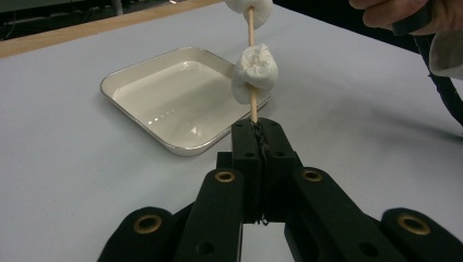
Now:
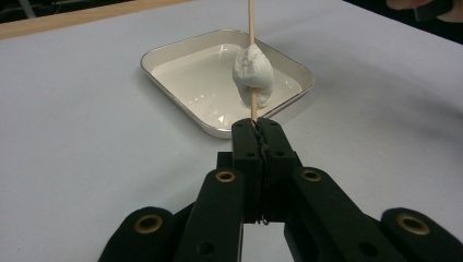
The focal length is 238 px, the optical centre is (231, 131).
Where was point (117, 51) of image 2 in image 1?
[75, 77]
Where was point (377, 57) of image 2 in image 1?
[329, 64]
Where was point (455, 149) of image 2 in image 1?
[399, 144]
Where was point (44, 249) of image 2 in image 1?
out of view
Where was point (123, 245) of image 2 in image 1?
on the gripper
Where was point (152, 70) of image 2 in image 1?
[113, 94]
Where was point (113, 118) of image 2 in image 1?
[74, 146]
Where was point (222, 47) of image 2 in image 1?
[183, 65]
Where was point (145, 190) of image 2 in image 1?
[111, 217]
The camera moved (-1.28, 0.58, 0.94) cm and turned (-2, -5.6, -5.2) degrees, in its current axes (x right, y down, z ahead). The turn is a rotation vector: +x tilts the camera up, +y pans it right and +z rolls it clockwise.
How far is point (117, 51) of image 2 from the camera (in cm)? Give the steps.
Match in image 1: (75, 77)
Lens distortion: small
Corrected for the turn = (75, 77) rotated by (2, 5.6, 5.2) degrees = (111, 59)
Shift in y = 59 - 51 = 8 px, too small to triangulate
Depth ≈ 29.3 cm
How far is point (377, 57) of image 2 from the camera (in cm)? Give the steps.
Match in image 1: (329, 64)
Lens distortion: small
Corrected for the turn = (329, 64) rotated by (2, 5.6, 5.2) degrees = (365, 62)
Shift in x = 365 - 377 = -12 px
Pixels from centre = 365 - 231 = 134 px
Depth = (focal length · move right - pixels from centre · move ahead) / shift = (238 · (-1.28) - 134 · 0.94) / (-12) = (-304.64 - 125.96) / (-12) = -430.6 / (-12) = 35.9 cm
